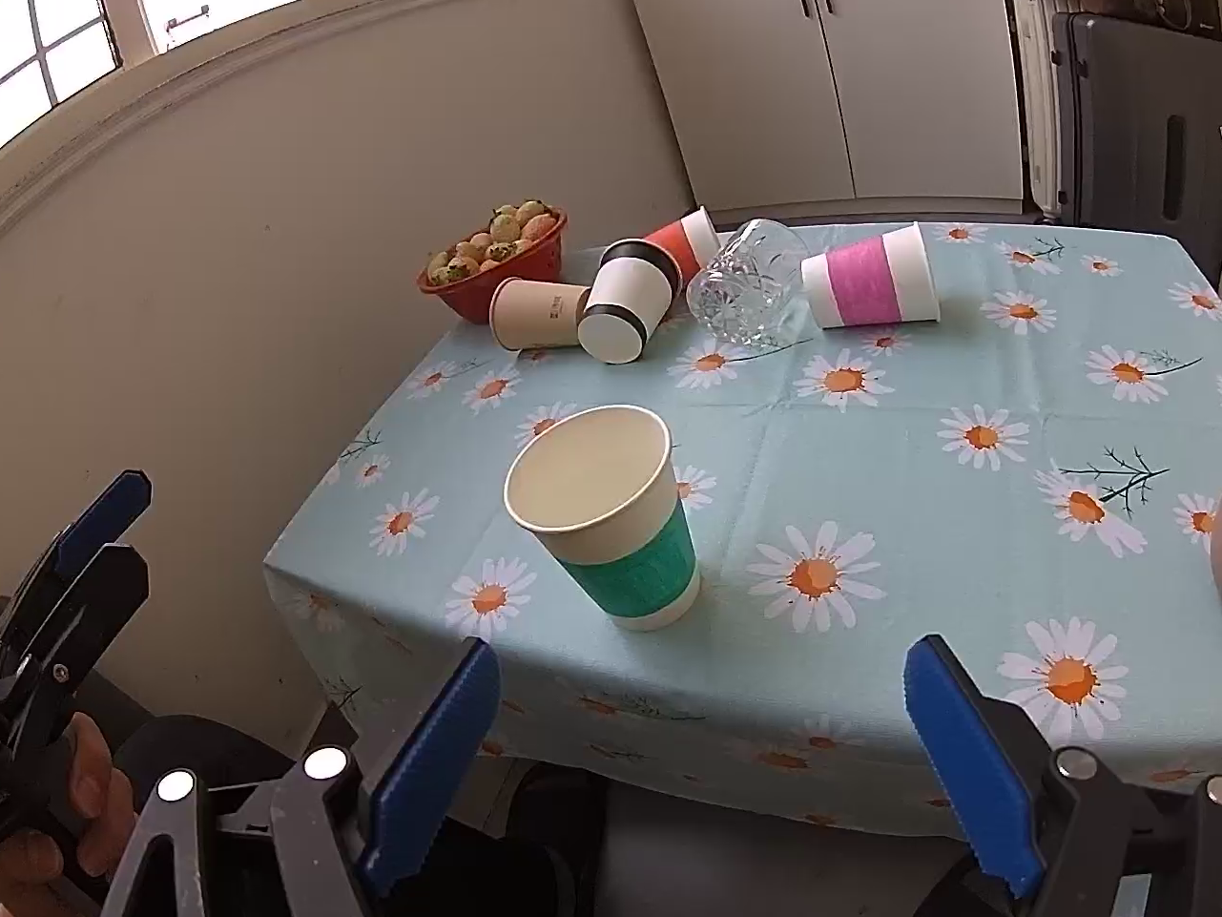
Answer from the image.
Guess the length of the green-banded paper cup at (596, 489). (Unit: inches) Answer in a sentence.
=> In the real world, the longest dimension of the green-banded paper cup at (596, 489) is about 4.0 inches.
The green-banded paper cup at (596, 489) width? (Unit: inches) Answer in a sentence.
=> The true width of the green-banded paper cup at (596, 489) is 2.4 inches.
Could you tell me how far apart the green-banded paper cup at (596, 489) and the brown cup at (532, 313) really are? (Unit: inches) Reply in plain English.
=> Straight-line distance, the green-banded paper cup at (596, 489) to the brown cup at (532, 313): 10.8 inches.
